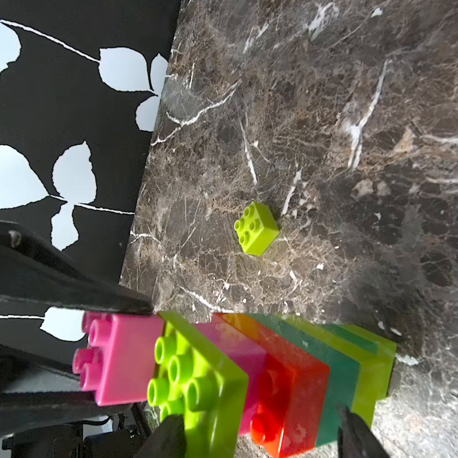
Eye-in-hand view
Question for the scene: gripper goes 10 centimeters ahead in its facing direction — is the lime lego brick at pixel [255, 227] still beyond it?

yep

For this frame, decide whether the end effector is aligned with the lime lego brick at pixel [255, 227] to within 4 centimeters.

yep

